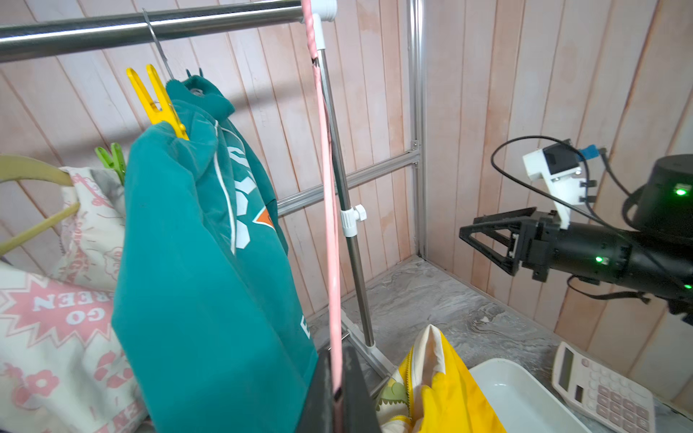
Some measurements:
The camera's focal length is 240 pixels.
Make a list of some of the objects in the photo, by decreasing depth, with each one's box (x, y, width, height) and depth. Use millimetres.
- metal clothes rack: [0, 0, 426, 395], 622 mm
- white plastic tray: [470, 358, 120, 75], 483 mm
- white calculator: [552, 342, 103, 91], 473 mm
- yellow cloth bag: [376, 325, 129, 108], 358 mm
- green clothespin: [95, 143, 31, 42], 316 mm
- yellow clothespin: [127, 65, 62, 75], 192 mm

